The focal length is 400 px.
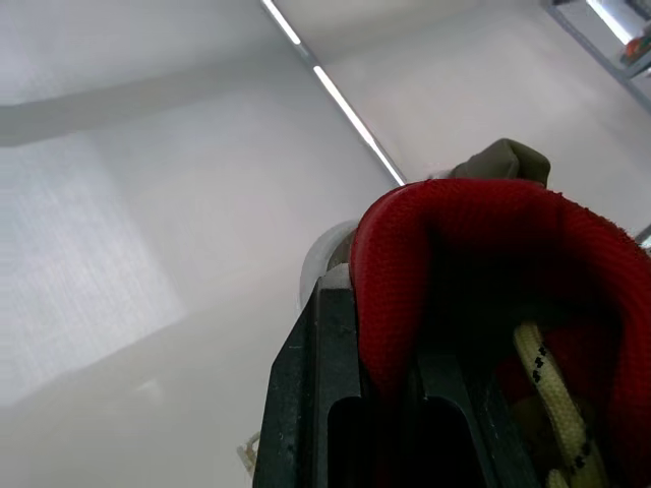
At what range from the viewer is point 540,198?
68 millimetres

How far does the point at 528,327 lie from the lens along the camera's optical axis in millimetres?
75

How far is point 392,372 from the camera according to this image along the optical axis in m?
0.064

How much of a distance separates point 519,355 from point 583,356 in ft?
0.034

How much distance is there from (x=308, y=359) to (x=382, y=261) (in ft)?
0.068

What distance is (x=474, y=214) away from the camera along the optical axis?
0.223 feet

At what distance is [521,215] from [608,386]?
0.032 m

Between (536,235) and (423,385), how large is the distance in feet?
0.108

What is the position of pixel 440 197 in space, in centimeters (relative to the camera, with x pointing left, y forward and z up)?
(-1.9, 6.9, 0.8)

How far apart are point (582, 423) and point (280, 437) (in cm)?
4.9

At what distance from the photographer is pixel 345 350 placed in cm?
6.5

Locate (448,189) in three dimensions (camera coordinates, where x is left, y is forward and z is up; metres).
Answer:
(-0.021, 0.070, 0.010)

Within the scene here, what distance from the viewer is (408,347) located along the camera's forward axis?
65 mm

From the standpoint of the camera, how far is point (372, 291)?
0.218 feet

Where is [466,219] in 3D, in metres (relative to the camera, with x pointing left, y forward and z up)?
(-0.023, 0.068, 0.005)

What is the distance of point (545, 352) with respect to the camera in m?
0.071

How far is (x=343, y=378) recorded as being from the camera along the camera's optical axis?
0.199 ft
